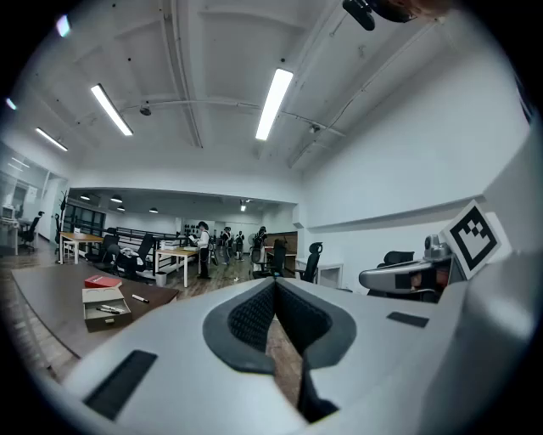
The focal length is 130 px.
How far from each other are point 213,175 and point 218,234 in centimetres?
265.7

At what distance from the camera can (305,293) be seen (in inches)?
2.89

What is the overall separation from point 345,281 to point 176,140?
474.9 centimetres

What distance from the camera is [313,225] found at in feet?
8.986

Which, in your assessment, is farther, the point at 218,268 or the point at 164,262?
the point at 218,268

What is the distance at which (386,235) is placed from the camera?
1.302m

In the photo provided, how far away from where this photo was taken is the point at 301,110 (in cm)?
171.5

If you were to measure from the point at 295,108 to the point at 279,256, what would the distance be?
2688 mm

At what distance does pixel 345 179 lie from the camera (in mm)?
1916

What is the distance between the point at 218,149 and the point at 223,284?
126.48 inches

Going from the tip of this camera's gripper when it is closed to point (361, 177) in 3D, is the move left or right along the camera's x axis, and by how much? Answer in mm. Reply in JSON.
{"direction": "right", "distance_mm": 1314}

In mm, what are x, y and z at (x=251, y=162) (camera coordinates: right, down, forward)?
(-497, -1356, 2986)

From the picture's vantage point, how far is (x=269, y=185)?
303.4cm

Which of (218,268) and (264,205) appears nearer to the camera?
(218,268)

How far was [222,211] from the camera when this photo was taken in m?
4.830

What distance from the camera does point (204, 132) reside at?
225.6cm

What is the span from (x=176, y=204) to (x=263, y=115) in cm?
462.3

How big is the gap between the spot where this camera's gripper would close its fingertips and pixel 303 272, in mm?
2108

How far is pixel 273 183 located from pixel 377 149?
7.372 feet

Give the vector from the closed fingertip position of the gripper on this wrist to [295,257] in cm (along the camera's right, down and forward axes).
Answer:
(64.8, 102.6, 327.4)

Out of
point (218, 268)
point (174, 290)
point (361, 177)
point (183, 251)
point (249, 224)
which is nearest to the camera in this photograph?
point (174, 290)

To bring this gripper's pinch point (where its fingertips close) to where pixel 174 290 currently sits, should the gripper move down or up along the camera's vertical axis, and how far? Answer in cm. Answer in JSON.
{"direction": "down", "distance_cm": 47.4}

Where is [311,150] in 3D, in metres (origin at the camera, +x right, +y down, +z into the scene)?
(0.867, -1.450, 2.519)

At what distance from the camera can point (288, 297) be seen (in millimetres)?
83

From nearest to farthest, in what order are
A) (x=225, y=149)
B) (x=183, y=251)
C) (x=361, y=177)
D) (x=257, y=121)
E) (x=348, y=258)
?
(x=361, y=177) < (x=348, y=258) < (x=257, y=121) < (x=183, y=251) < (x=225, y=149)

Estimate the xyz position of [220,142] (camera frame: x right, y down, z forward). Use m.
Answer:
(-1.243, -1.820, 2.703)

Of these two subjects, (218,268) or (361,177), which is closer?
(361,177)
